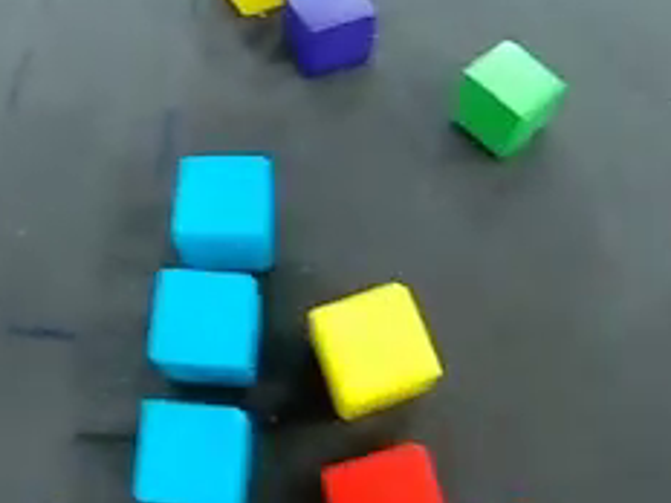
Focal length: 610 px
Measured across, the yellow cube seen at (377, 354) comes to 3.4 centimeters.
